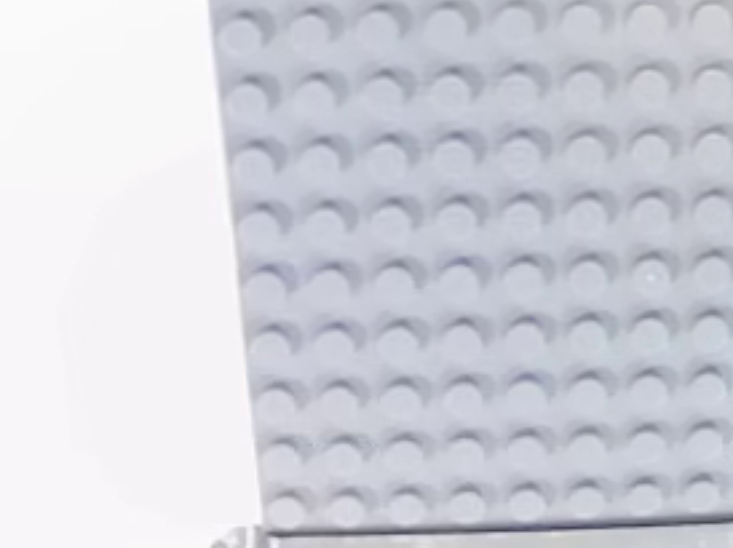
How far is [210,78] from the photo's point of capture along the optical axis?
7.02 inches

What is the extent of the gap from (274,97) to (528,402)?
0.05 meters

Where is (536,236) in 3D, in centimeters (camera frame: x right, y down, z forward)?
(2.1, -0.5, 18.3)

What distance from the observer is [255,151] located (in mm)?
180

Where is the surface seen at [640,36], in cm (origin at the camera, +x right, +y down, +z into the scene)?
(3.3, -2.9, 17.1)

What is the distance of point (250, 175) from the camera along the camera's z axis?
0.593ft

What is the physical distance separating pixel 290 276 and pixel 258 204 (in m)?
0.01

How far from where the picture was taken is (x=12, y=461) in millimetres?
199

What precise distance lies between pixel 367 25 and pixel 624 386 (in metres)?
0.06

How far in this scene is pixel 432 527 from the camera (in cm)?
20.0

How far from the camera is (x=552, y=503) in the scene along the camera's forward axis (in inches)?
7.77

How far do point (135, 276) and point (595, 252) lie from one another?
0.06 m

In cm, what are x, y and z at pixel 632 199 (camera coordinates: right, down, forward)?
(3.3, -0.9, 18.1)

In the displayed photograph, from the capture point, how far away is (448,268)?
0.18 meters

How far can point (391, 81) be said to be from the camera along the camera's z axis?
17.5 centimetres

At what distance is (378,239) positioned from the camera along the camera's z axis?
7.20 inches

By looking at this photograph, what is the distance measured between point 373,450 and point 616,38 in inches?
2.50
